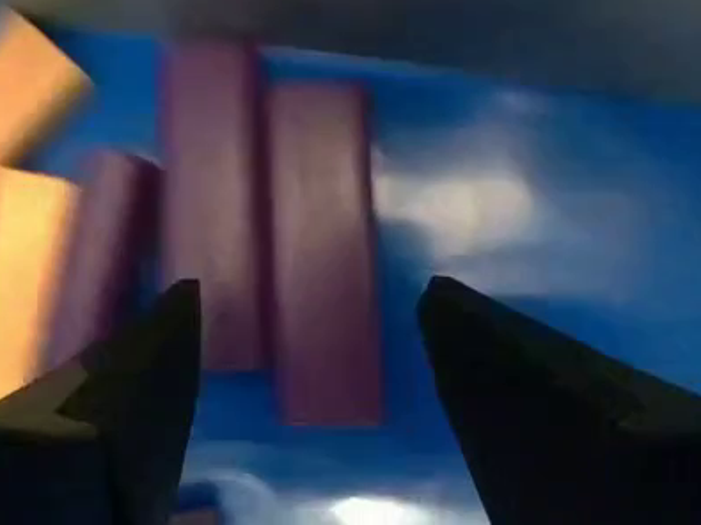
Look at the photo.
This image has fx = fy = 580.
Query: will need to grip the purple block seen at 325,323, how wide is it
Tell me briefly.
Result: 0.022m or so.
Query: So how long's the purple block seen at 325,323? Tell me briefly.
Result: 0.077m, roughly.
